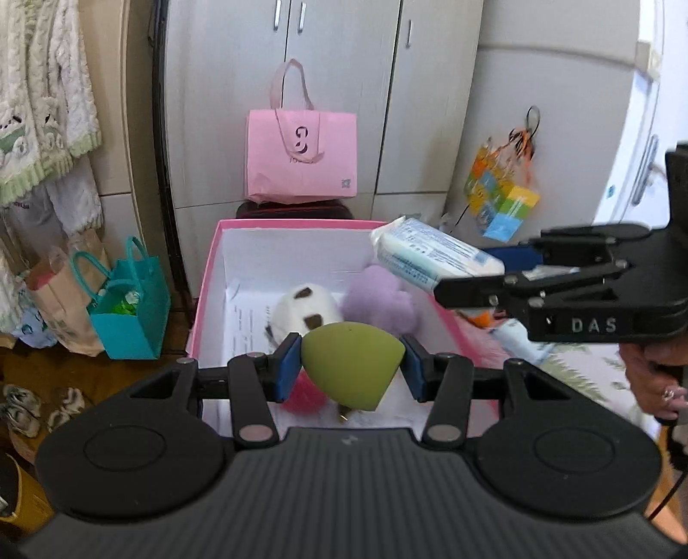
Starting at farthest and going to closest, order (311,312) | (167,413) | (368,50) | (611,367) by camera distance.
(368,50) > (611,367) > (311,312) > (167,413)

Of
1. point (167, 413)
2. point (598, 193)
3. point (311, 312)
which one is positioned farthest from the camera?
point (598, 193)

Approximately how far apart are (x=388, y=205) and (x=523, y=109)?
620mm

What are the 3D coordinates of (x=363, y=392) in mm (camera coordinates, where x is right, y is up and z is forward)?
(7, -50, 118)

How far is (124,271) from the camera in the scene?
0.871 meters

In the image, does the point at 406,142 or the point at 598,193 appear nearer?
the point at 598,193

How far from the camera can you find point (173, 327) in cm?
104.4

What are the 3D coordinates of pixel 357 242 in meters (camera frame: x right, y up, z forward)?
(0.012, 0.027, 0.384)

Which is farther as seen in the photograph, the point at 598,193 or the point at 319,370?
the point at 598,193

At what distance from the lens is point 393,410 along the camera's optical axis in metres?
0.276

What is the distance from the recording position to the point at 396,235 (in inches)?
7.63

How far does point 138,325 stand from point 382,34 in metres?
1.110

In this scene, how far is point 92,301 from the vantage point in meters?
0.742

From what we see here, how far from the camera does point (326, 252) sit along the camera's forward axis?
15.13 inches

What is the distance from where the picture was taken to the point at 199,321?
8.56 inches

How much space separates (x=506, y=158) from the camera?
876mm

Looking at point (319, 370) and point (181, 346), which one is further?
point (181, 346)

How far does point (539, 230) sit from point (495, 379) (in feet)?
2.965

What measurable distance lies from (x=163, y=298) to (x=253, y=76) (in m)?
0.742

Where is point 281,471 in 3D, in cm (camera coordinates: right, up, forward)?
(-1.2, -3.6, 4.7)

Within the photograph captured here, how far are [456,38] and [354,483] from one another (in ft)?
4.092

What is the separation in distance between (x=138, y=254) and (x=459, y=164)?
1.250m

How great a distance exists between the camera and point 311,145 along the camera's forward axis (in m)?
0.856
